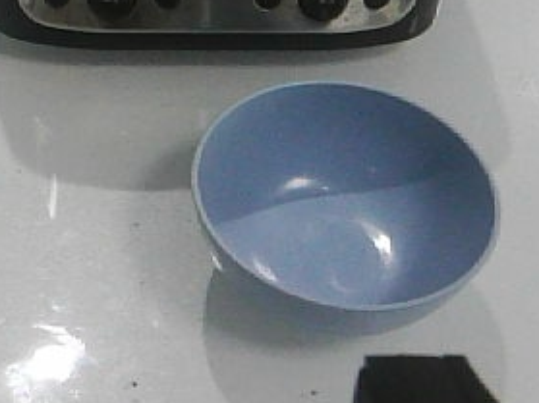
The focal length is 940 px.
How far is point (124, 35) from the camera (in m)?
0.528
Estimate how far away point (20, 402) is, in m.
0.403
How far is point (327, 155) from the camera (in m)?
0.473
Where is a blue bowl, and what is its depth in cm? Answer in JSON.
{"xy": [348, 195], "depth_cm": 47.4}
